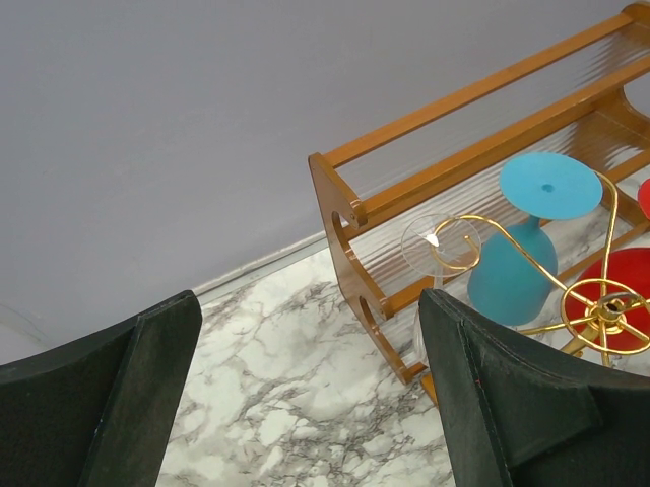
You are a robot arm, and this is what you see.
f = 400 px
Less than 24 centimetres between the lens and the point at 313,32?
No.
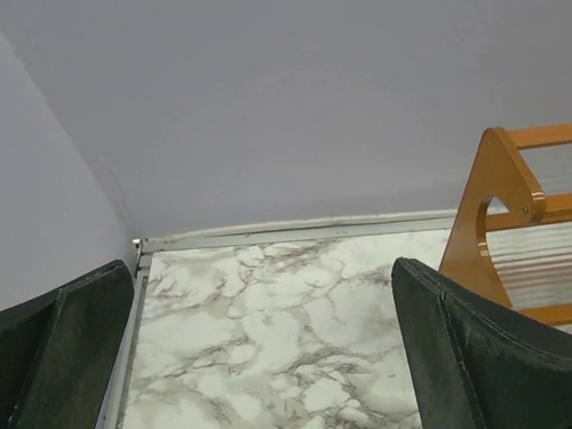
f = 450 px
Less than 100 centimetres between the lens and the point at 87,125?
Yes.
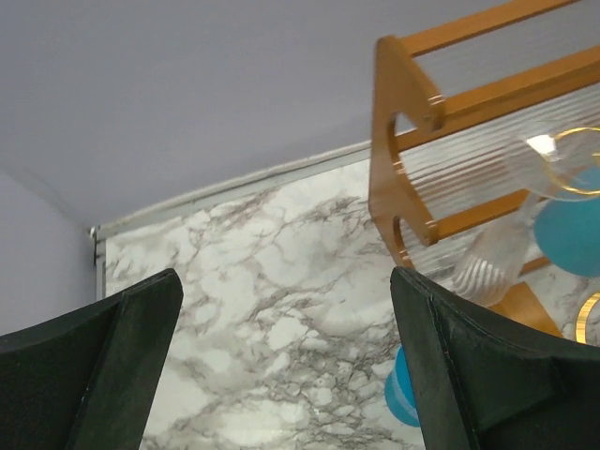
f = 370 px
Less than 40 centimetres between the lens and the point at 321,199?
No.
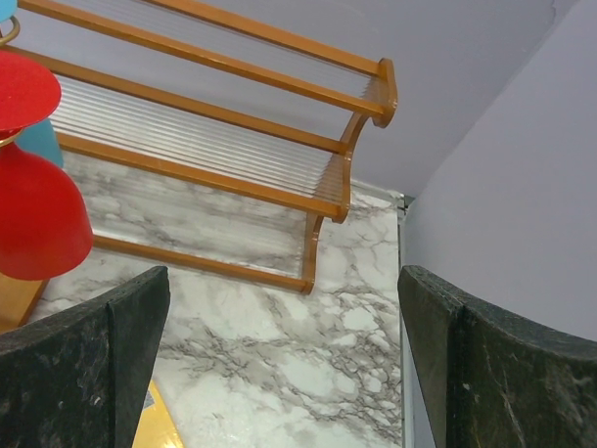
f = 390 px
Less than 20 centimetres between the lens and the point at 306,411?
No.
